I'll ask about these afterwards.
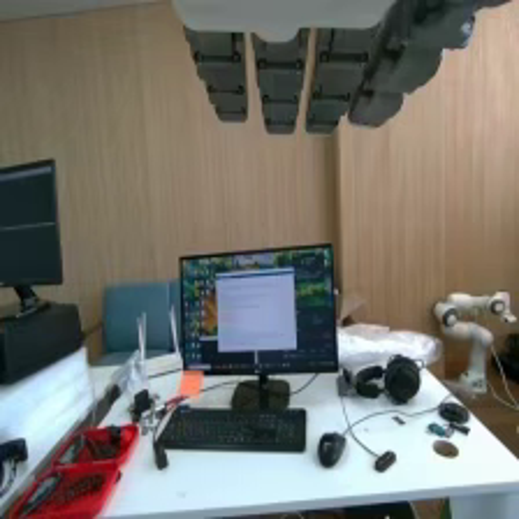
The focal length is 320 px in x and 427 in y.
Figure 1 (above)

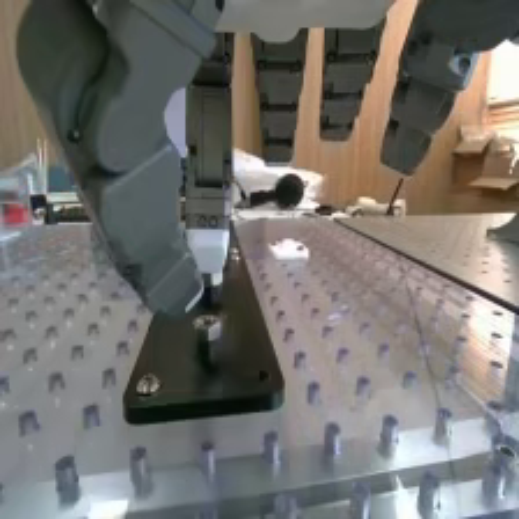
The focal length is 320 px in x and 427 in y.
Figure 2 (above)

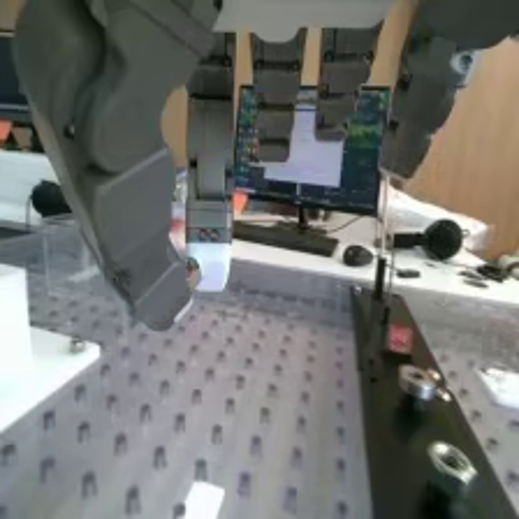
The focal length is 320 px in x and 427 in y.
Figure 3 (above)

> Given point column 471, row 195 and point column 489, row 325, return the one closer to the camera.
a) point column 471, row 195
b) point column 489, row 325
b) point column 489, row 325
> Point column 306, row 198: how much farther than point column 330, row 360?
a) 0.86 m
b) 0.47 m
a) 0.86 m
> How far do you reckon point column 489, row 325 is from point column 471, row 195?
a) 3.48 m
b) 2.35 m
b) 2.35 m
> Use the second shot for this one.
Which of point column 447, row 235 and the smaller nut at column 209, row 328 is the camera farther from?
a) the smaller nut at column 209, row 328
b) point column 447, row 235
b) point column 447, row 235
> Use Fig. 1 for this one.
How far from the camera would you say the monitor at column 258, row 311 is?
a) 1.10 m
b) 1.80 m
a) 1.10 m
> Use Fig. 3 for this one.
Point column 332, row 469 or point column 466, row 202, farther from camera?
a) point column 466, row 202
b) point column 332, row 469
a) point column 466, row 202
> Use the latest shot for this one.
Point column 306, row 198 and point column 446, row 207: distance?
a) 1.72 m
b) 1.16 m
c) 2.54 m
a) 1.72 m
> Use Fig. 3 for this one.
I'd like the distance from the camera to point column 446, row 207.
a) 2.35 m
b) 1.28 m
a) 2.35 m
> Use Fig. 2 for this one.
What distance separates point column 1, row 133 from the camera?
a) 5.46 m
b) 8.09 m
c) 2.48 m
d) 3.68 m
c) 2.48 m
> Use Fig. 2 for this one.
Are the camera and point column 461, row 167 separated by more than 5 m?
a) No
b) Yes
a) No
